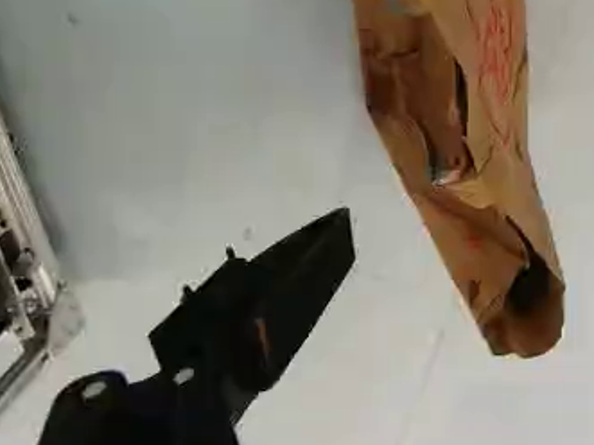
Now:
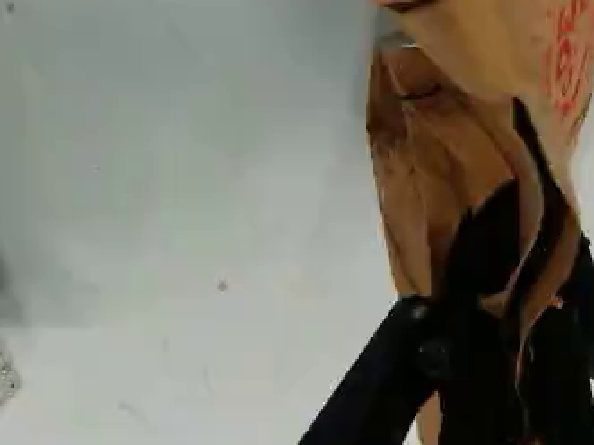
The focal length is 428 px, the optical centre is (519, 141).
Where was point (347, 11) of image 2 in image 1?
[338, 10]
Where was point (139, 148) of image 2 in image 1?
[179, 124]
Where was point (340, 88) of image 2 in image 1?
[335, 70]
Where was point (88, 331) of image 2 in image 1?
[136, 281]
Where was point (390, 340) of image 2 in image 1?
on the gripper
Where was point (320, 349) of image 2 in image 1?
hidden
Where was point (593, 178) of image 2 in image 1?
[537, 132]
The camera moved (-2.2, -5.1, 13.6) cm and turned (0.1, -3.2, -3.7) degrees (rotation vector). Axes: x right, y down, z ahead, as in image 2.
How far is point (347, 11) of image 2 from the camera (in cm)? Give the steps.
Match in image 1: (338, 10)
Lens distortion: small
Without the rotation = (338, 10) rotated by (-0.1, 3.2, 3.7) degrees = (374, 3)
Shift in x = 374 - 347 = 27 px
Pixels from centre = 374 - 519 = -145 px
Depth = (focal length · move right - pixels from centre · move ahead) / shift = (428 · (-2.2) - (-145) · 13.6) / 27 = (-941.6 - (-1972)) / 27 = 1030.4 / 27 = 38.2 cm
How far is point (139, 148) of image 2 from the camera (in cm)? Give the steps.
Match in image 1: (179, 124)
Lens distortion: too large to triangulate
Estimated depth ≈ 39.3 cm
